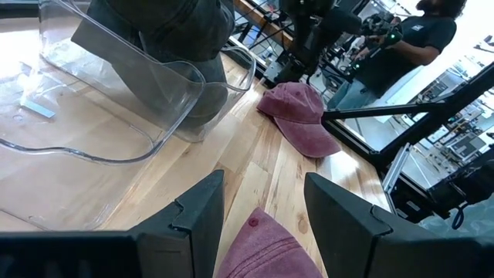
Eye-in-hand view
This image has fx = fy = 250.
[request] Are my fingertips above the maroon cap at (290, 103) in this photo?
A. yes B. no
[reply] B. no
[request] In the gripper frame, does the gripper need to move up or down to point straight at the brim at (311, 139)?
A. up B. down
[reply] B. down
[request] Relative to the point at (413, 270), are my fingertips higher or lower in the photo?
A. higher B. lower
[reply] A. higher
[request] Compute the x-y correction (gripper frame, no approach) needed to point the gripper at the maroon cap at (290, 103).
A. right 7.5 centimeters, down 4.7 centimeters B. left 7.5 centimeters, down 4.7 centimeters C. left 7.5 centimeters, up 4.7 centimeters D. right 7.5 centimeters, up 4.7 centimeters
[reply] A. right 7.5 centimeters, down 4.7 centimeters
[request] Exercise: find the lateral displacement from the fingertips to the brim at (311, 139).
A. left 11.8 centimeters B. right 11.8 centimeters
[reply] B. right 11.8 centimeters
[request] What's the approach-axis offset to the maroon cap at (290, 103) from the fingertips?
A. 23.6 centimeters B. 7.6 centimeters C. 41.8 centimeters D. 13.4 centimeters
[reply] C. 41.8 centimeters
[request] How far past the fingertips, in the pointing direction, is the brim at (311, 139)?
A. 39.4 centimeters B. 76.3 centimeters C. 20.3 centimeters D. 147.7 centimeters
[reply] A. 39.4 centimeters
